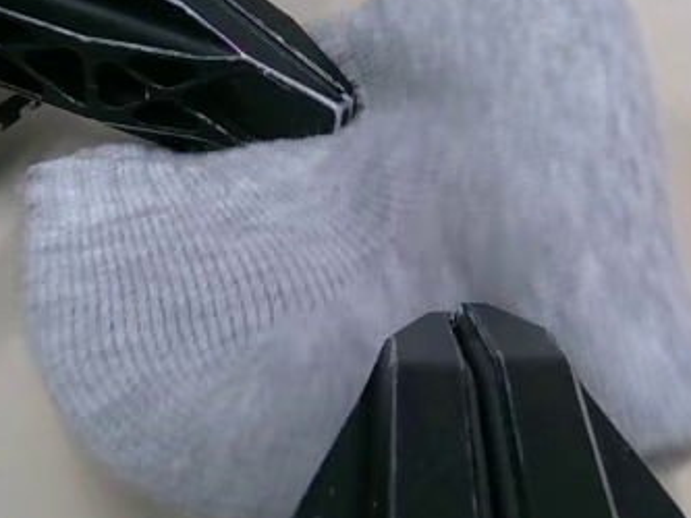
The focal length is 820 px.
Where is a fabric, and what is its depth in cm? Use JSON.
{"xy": [220, 295], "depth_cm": 11.3}
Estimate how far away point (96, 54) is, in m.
0.126
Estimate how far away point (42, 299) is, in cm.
11.2
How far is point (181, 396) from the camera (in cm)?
10.6
